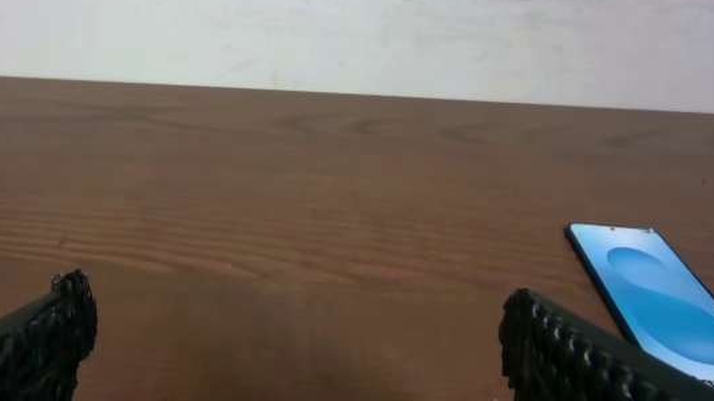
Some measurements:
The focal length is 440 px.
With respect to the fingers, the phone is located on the right.
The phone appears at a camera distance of 292 millimeters.
